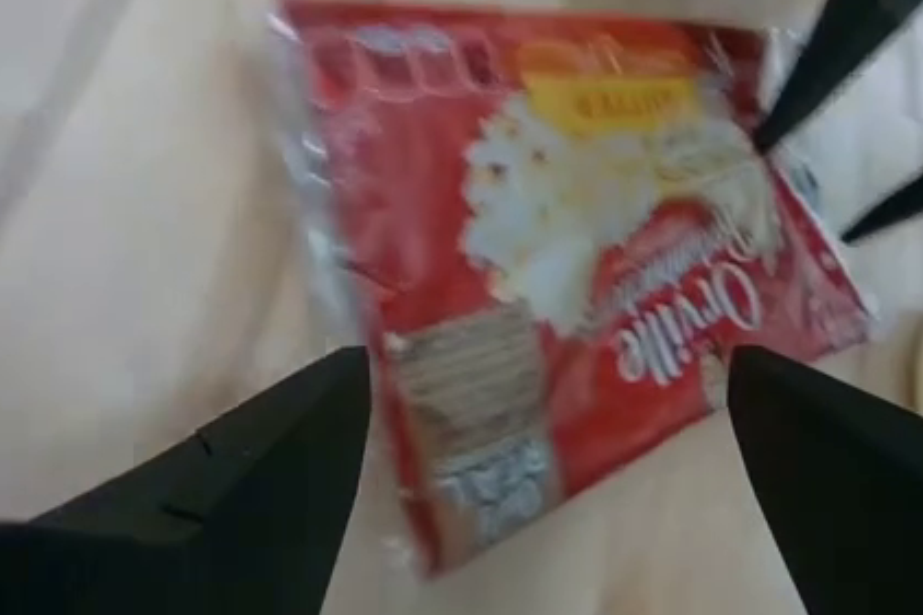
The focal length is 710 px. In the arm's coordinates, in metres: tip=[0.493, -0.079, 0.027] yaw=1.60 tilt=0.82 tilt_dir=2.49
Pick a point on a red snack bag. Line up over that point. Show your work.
Red snack bag: at (578, 244)
Where the gripper would land: (475, 380)
Offset right in the image ~ 0.025 m
Offset up in the image ~ 0.029 m
Image right, in the arm's axes = (cos(yaw), sin(yaw)) = (cos(1.60), sin(1.60)) = (-0.029, 1.000)
Image up, in the arm's axes = (-sin(yaw), cos(yaw)) = (-1.000, -0.029)
Move = offset right * image right + offset up * image up = 0.025 * (-0.029, 1.000) + 0.029 * (-1.000, -0.029) = (-0.030, 0.024) m
Goal = tip + move = (0.493, -0.079) + (-0.030, 0.024) = (0.463, -0.055) m
Length of the move = sqrt((-0.030)**2 + 0.024**2) = 0.038 m
Already lined up (within 0.02 m)? 0.038 >= 0.02, so no
